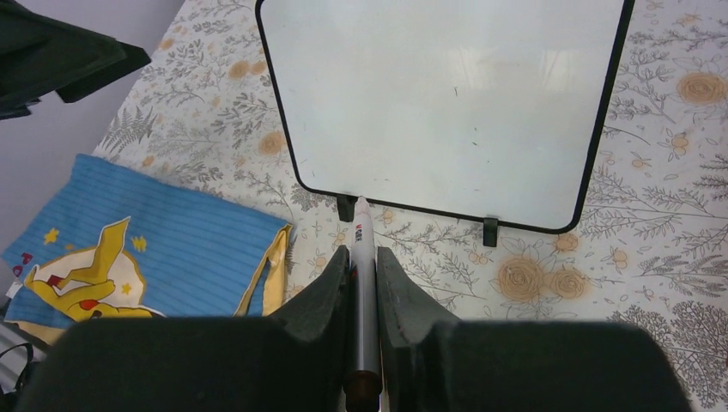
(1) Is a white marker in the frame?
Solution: Yep.
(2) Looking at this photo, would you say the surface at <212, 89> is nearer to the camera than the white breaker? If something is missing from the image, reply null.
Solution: null
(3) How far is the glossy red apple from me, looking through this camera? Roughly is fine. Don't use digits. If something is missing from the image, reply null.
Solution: null
